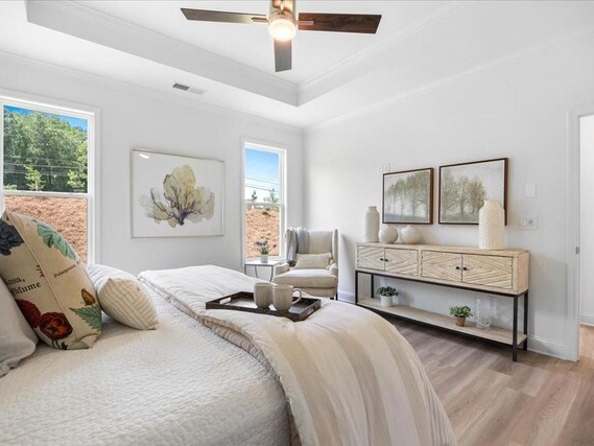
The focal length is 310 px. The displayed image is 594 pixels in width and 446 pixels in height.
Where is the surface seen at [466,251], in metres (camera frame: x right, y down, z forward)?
(1.51, 0.25, 2.76)

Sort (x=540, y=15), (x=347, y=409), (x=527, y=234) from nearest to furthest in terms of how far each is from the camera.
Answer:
(x=347, y=409) < (x=540, y=15) < (x=527, y=234)

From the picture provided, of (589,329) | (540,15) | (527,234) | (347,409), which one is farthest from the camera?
(589,329)

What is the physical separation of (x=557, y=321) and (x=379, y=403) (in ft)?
8.21

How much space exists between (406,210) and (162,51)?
9.99ft

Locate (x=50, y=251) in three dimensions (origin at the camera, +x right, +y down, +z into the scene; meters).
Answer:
(-0.85, 0.10, 1.07)

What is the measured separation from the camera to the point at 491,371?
235 centimetres

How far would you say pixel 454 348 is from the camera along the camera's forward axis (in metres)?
2.77

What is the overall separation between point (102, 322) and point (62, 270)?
32 cm

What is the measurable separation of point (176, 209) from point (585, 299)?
4.74m

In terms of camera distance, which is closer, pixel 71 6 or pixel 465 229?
pixel 71 6

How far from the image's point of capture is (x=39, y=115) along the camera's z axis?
9.83 feet

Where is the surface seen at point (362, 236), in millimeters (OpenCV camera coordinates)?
(897, 185, 4217)

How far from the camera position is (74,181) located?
3.16m

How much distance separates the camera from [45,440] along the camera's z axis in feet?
2.01

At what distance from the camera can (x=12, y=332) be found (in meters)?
0.90

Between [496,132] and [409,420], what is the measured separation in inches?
113

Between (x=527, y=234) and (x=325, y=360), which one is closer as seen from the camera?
(x=325, y=360)

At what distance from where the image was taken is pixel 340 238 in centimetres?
448

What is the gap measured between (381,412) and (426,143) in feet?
10.3

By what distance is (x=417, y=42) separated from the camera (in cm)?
276

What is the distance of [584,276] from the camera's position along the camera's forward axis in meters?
3.44

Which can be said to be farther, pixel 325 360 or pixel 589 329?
pixel 589 329
